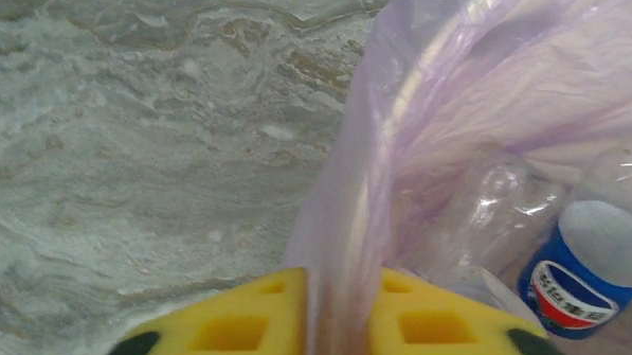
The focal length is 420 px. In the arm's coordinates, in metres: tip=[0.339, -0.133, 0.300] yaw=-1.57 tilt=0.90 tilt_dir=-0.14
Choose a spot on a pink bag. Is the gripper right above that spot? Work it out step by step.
Pink bag: pixel (457, 37)
Spot straight below the gripper: (330, 289)
Offset right in the picture ≈ 0.029 m
Offset up in the picture ≈ 0.059 m
Picture right, in the arm's axes = (cos(yaw), sin(yaw)) = (cos(-1.57), sin(-1.57)) = (0.001, -1.000)
Picture up, in the arm's axes = (-sin(yaw), cos(yaw)) = (1.000, 0.001)
Move = offset right * picture right + offset up * picture up = 0.029 * (0.001, -1.000) + 0.059 * (1.000, 0.001) = (0.059, -0.029) m
Goal = tip + move = (0.339, -0.133) + (0.059, -0.029) = (0.398, -0.162) m
Length of the move = sqrt(0.059^2 + (-0.029)^2) = 0.066 m
Lined up (within 0.02 m)? 0.066 >= 0.02, so no
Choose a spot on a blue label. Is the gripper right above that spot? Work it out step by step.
Blue label: pixel (587, 281)
Spot straight below the gripper: (330, 289)
Offset right in the picture ≈ 0.158 m
Offset up in the picture ≈ 0.015 m
Picture right, in the arm's axes = (cos(yaw), sin(yaw)) = (cos(-1.57), sin(-1.57)) = (0.001, -1.000)
Picture up, in the arm's axes = (-sin(yaw), cos(yaw)) = (1.000, 0.001)
Move = offset right * picture right + offset up * picture up = 0.158 * (0.001, -1.000) + 0.015 * (1.000, 0.001) = (0.015, -0.158) m
Goal = tip + move = (0.339, -0.133) + (0.015, -0.158) = (0.354, -0.291) m
Length of the move = sqrt(0.015^2 + (-0.158)^2) = 0.159 m
Lined up (within 0.02 m)? 0.159 >= 0.02, so no
